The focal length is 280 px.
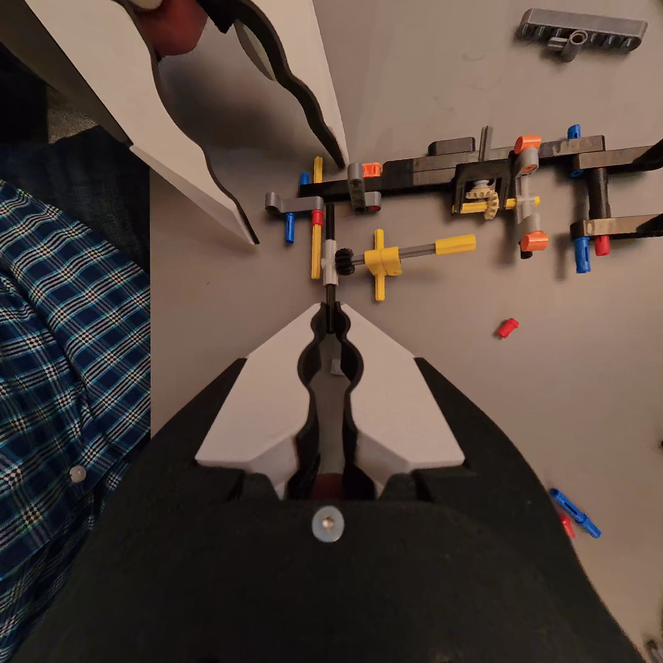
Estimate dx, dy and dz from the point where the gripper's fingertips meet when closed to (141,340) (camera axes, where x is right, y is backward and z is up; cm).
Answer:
(-14.7, -6.2, -2.2)

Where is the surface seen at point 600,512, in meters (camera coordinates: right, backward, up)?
(0.128, -0.132, -0.086)

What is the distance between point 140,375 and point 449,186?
0.798 ft

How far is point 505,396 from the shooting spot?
0.14m

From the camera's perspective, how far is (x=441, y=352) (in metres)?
0.15

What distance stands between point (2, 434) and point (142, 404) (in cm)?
8.0

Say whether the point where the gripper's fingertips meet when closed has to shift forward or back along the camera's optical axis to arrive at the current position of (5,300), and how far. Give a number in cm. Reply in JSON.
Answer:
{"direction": "forward", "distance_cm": 2.0}

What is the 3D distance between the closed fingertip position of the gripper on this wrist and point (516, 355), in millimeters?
98

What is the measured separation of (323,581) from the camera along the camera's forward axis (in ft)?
0.14

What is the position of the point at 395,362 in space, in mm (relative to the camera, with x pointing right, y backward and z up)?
(21, -93, -10)

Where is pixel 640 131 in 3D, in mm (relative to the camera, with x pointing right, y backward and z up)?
(151, -136, 98)

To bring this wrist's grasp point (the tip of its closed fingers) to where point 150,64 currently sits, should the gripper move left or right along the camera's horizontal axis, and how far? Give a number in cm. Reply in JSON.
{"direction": "left", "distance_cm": 6.6}

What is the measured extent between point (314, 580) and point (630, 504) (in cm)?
17.3

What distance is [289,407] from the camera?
0.251 feet

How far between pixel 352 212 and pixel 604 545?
0.682 feet

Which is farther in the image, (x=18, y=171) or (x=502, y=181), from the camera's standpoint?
(x=18, y=171)

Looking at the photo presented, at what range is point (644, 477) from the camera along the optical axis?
0.13 meters

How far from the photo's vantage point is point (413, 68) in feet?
0.52

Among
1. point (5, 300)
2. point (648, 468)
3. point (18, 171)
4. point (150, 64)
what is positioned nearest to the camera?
point (150, 64)

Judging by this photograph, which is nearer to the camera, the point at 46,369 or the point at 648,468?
the point at 648,468

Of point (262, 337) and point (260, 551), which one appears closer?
point (260, 551)

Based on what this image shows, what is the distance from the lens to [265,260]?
16.9 centimetres

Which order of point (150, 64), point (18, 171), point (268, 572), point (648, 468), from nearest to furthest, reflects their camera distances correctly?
1. point (268, 572)
2. point (150, 64)
3. point (648, 468)
4. point (18, 171)

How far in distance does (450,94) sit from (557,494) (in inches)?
8.40

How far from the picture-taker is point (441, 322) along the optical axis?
0.490ft

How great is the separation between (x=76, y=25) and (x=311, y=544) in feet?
0.53

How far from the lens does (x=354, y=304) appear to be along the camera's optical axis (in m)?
0.16
